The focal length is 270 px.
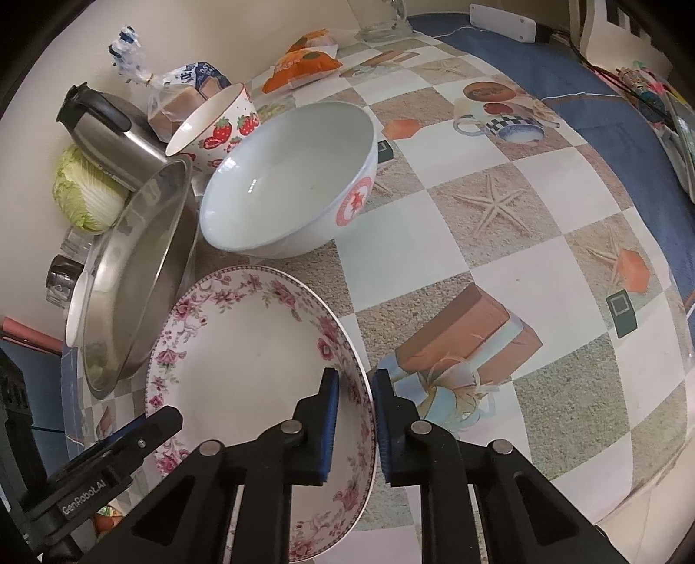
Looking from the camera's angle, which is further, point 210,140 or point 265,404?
point 210,140

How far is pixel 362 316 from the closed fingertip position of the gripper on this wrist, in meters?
0.035

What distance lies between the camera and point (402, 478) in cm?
6.4

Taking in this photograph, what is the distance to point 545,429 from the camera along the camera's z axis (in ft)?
0.316

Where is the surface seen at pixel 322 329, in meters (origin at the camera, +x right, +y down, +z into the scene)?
(-0.015, 0.012, 0.131)

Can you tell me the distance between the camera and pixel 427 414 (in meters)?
0.119

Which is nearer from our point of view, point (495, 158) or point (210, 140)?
point (495, 158)

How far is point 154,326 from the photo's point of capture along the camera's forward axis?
133mm

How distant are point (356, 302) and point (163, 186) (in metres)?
0.243

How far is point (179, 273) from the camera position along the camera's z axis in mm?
145

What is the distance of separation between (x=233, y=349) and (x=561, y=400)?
19.5 centimetres

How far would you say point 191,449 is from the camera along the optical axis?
150 millimetres

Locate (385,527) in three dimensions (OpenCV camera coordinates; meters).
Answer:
(0.018, 0.120, 0.106)

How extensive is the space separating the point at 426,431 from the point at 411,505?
7.2 cm

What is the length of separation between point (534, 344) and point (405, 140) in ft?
0.538

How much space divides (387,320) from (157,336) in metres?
0.150

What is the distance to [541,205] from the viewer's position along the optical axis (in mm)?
124

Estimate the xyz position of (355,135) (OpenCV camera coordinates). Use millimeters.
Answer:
(2, -98, 131)

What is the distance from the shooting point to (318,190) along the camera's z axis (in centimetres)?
16.0

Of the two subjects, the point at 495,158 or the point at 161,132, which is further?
the point at 161,132

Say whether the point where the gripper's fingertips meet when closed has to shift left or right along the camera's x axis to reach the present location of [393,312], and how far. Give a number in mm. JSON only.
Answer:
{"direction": "right", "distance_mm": 21}

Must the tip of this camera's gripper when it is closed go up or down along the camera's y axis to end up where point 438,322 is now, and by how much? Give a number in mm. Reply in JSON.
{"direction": "up", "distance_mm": 28}

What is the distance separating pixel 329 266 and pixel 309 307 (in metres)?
0.041

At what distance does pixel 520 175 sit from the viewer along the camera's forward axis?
0.437 feet

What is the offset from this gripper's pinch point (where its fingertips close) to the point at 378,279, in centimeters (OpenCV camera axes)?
(1.4, -5.1, 1.9)

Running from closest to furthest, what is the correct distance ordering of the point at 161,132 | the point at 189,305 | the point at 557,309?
the point at 557,309
the point at 189,305
the point at 161,132

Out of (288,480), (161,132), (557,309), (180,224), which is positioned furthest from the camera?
(161,132)
